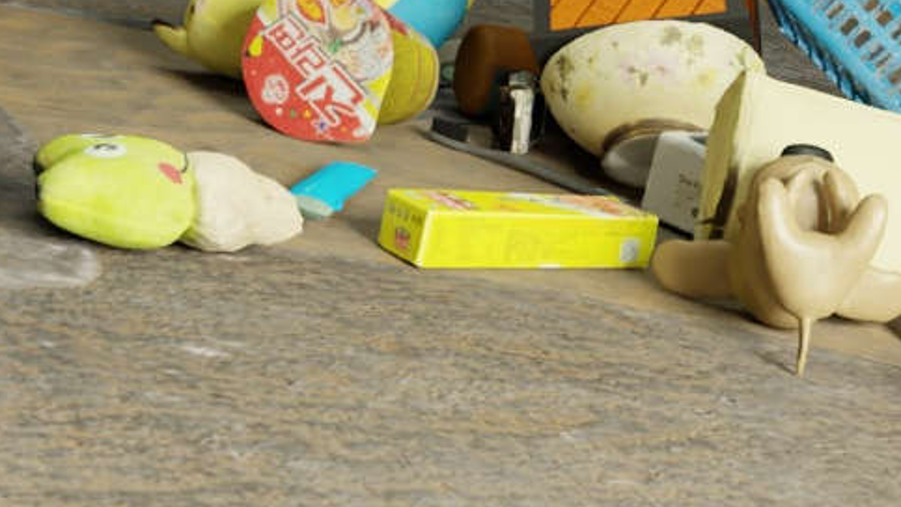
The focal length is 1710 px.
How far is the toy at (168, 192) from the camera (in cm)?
75.5
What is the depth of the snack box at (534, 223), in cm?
86.5
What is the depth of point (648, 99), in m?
1.062
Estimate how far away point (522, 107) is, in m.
1.123
